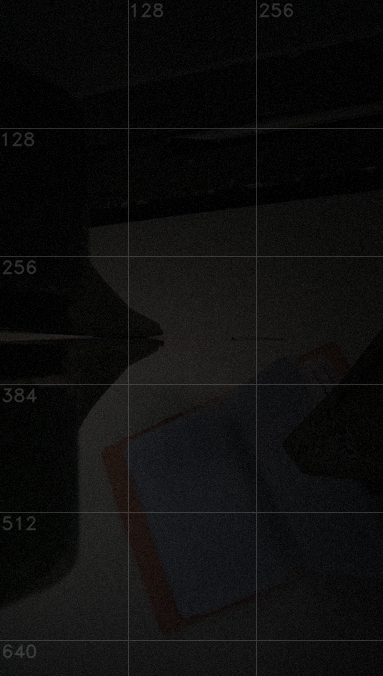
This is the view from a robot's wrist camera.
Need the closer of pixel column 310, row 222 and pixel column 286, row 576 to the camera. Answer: pixel column 286, row 576
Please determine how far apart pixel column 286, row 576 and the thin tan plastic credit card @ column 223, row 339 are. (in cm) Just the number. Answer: 13.6
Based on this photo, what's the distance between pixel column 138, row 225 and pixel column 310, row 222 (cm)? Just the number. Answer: 12.5
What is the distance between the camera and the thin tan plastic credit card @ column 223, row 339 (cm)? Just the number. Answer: 22.4
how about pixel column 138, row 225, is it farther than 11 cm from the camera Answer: yep
